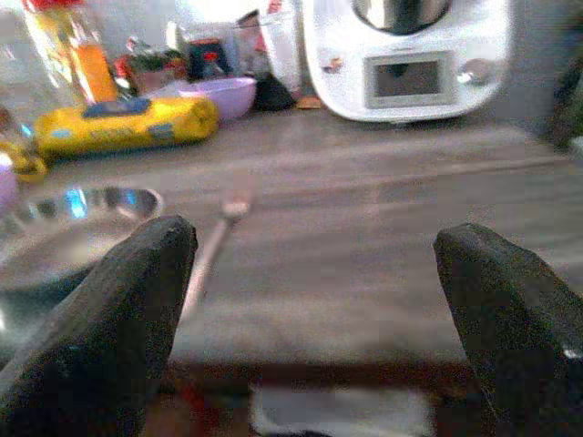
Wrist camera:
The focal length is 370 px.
Query: What's nearer the camera in this picture, the spot at pixel x=279, y=46 or the fork @ x=212, y=250?
Result: fork @ x=212, y=250
Query: Which is the more faraway one, the spot at pixel x=495, y=45 or the spot at pixel x=193, y=321?
Result: spot at pixel x=495, y=45
Query: Which of these two is further from the camera: the spot at pixel x=228, y=332, the spot at pixel x=189, y=253?
Result: spot at pixel x=228, y=332
Query: So how far away from us is the spot at pixel x=544, y=185 in this picture? Use inches. Leave out the unit.
Result: 12.6
Query: dist the fork @ x=212, y=250 to the spot at pixel x=189, y=253? Use inches. Leave out the unit.
Result: 7.4
